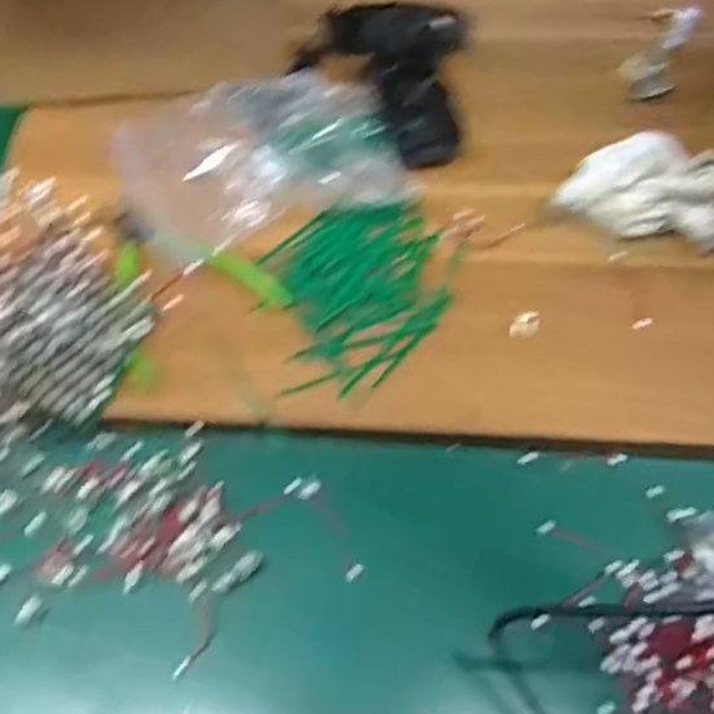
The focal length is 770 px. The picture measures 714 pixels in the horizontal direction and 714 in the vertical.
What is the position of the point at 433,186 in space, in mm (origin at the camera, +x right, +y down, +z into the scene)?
(53, -119, 542)

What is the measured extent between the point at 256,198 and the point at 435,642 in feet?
0.965

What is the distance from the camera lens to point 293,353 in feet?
1.578

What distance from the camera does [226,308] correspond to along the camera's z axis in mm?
494

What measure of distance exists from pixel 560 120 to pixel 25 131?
0.415 metres

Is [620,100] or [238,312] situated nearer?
[238,312]

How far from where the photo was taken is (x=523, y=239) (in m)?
0.527

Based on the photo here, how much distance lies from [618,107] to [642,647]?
0.384 m

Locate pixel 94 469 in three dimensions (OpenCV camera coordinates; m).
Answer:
(-0.160, 0.069, 0.458)

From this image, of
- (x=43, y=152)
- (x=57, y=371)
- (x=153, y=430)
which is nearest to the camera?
(x=57, y=371)

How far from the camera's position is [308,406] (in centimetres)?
46.5

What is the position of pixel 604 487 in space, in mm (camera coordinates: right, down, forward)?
(146, 78, 474)

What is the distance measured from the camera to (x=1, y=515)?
0.443 metres

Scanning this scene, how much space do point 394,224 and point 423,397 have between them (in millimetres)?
127

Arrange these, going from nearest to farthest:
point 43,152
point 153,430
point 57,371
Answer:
point 57,371 < point 153,430 < point 43,152

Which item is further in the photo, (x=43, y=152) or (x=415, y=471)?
(x=43, y=152)

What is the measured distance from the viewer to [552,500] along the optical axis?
1.537 feet

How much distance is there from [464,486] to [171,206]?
0.879ft

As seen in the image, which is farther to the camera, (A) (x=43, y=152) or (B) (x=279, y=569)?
(A) (x=43, y=152)

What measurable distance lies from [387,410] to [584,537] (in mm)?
134

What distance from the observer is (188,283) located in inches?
19.56

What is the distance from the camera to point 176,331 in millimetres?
486

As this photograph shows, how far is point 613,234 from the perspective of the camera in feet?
1.709
